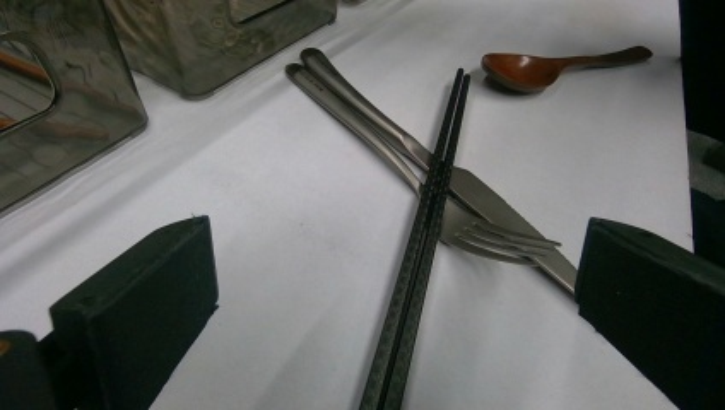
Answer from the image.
How far from the steel fork at pixel x=505, y=245 is the point at x=530, y=364 (millimeters)?
48 millimetres
From where the camera sits, does the point at x=592, y=48 lie nearer than the steel fork at pixel x=505, y=245? Write 1 for yes and 0 for no.
0
Ranking the point at x=602, y=108 and the point at x=556, y=219 by distance from the camera, which comes out farther?
The point at x=602, y=108
